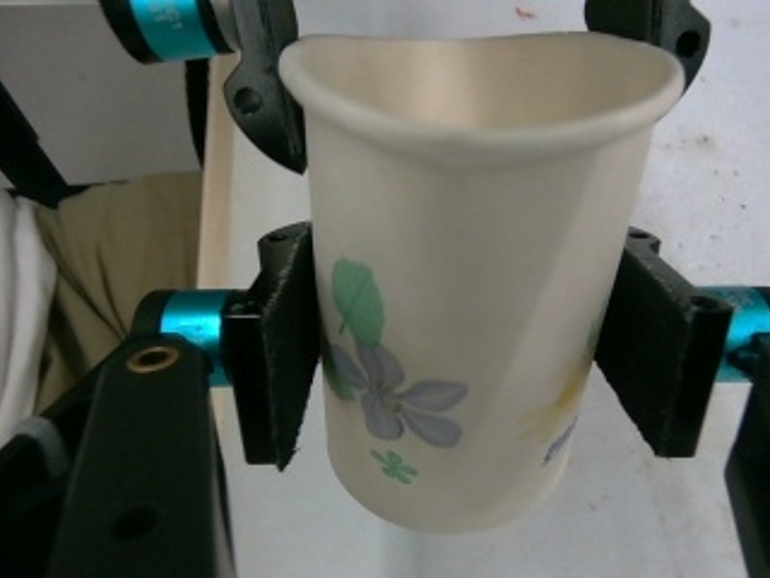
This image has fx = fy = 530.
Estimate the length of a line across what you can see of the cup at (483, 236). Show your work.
Physical span ≈ 9.1 cm
Opposite edges: (480, 39), (489, 525)
Span in pixels = √((489 − 480)² + (525 − 39)²) = 486 px
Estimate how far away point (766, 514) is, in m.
0.065
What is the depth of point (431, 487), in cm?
9.0
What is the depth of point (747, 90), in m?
0.247
